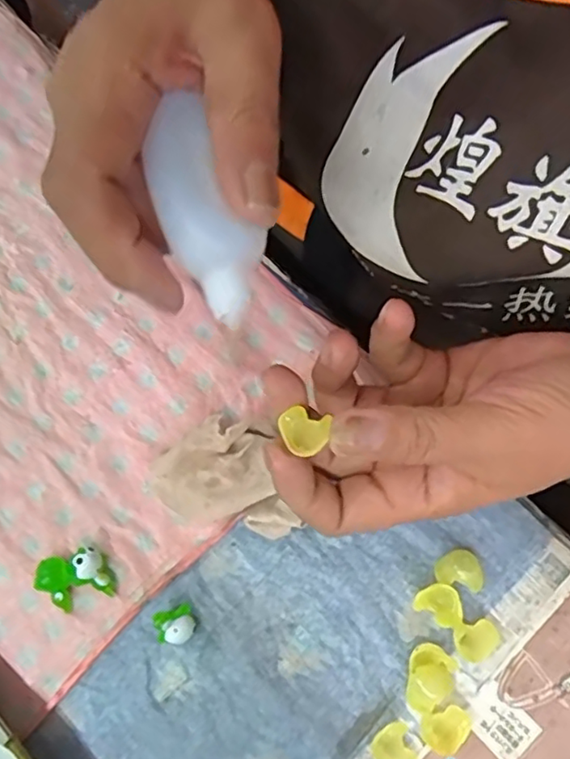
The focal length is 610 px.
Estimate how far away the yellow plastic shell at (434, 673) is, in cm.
28.0
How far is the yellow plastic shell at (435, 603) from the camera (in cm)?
28.6
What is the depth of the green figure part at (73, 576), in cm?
28.6
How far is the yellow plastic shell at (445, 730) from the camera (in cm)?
27.7
